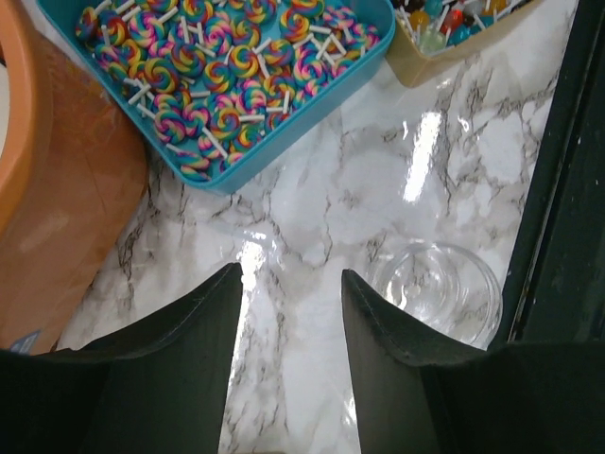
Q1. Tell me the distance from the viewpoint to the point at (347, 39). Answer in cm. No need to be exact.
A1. 28 centimeters

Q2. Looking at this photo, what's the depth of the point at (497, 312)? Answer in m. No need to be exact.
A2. 0.30 meters

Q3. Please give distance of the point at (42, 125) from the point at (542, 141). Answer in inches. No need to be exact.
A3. 13 inches

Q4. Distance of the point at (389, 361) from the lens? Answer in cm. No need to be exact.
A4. 7 centimeters

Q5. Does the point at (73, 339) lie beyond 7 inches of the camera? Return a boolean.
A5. true

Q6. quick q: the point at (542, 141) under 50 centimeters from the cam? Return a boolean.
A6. true

